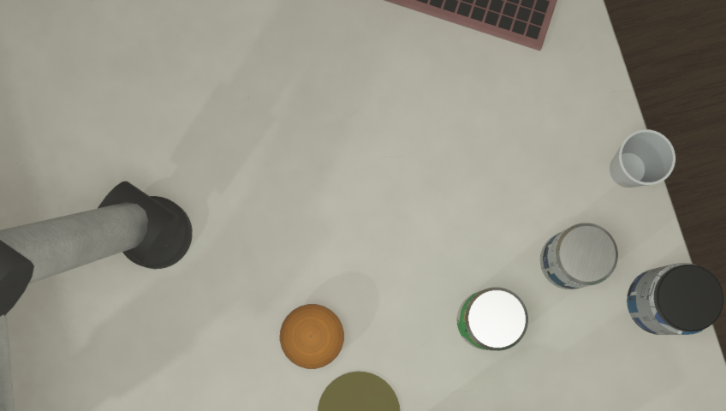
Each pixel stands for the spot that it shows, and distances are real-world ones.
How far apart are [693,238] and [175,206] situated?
137.9 centimetres

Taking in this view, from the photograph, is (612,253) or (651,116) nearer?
(612,253)

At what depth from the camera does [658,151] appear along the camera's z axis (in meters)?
1.217

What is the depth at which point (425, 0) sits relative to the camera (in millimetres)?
1284

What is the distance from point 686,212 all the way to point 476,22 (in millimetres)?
1120

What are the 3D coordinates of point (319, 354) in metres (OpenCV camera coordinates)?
(-0.052, 0.179, 1.173)

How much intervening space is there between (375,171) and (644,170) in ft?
1.146

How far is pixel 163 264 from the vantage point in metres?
1.223

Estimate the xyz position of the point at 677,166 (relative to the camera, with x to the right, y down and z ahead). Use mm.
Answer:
(716, -89, 2220)

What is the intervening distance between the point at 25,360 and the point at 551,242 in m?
0.679

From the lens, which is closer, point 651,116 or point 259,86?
point 259,86

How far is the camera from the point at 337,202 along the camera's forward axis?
1266 millimetres

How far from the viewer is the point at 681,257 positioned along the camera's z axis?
4.121 feet

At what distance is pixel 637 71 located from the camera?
7.381 feet

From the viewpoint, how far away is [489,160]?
1273mm

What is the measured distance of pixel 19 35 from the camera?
1296mm

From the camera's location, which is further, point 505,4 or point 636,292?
point 505,4

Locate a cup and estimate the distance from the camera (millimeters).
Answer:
[643,159], 1264 millimeters

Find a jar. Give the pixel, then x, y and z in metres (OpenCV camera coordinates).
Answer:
(675, 300), at (0.360, 0.109, 1.126)
